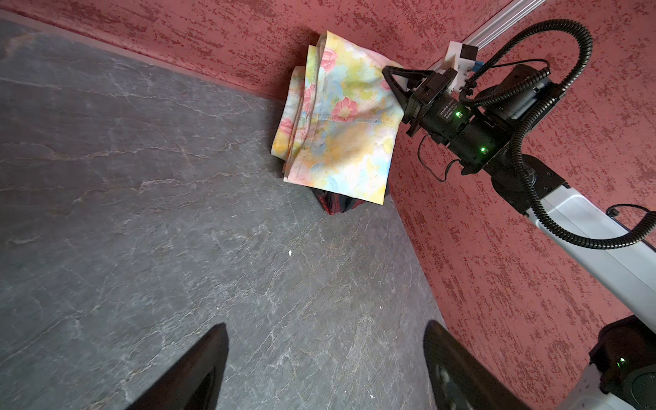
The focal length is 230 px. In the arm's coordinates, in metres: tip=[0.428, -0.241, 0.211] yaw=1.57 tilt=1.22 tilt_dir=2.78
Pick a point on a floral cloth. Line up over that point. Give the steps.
Floral cloth: at (336, 135)
Spot straight below the gripper: (171, 360)
Error right in the image: about 0.116 m
Error up in the image: about 0.289 m
Image right, in the arm's axes = (cos(yaw), sin(yaw)) = (cos(1.57), sin(1.57)) = (0.001, 1.000)
Image up, in the arm's axes = (-sin(yaw), cos(yaw)) = (-1.000, 0.001)
Move = error right * image right + error up * image up = 0.116 * (0.001, 1.000) + 0.289 * (-1.000, 0.001) = (-0.289, 0.116) m
New position = tip + move = (0.428, -0.241) + (-0.289, 0.116) = (0.139, -0.125) m
Distance to move = sqrt((-0.289)^2 + 0.116^2) = 0.311 m
Lined up before the move (within 0.02 m)? 0.311 >= 0.02, so no
